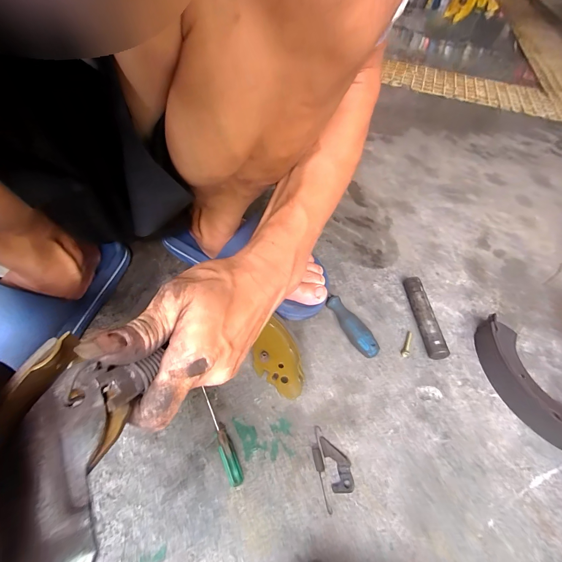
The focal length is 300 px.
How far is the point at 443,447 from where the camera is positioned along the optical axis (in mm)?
332

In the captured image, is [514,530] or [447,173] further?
[447,173]

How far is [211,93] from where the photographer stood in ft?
0.509

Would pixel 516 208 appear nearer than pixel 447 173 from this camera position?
Yes

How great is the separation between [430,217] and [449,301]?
207 mm

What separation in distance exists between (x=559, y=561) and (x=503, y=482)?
65 millimetres

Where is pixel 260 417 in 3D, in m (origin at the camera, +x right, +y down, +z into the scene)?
(-0.023, 0.155, 0.340)

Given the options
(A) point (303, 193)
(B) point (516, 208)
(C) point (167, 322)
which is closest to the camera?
(C) point (167, 322)

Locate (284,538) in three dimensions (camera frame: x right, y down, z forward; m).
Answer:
(0.003, 0.239, 0.277)

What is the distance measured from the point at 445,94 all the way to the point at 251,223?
1078mm

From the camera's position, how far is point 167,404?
16.6 centimetres

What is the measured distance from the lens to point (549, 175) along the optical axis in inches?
29.09

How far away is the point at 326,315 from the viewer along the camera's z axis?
1.412 ft

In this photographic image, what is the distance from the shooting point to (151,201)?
0.773 feet

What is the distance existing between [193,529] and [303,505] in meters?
0.105

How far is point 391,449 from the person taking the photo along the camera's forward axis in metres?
0.327

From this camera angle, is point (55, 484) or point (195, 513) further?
point (195, 513)

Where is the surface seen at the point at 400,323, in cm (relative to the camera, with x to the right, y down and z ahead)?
(17.3, 6.2, 43.2)

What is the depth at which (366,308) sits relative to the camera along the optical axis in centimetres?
44.2

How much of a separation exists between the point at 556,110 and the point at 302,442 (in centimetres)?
135.4

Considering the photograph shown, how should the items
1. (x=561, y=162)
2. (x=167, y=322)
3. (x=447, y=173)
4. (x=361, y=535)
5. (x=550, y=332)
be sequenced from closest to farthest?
(x=167, y=322) < (x=361, y=535) < (x=550, y=332) < (x=447, y=173) < (x=561, y=162)

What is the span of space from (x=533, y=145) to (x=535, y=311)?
0.637 metres

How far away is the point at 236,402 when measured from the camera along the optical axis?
35.0 cm
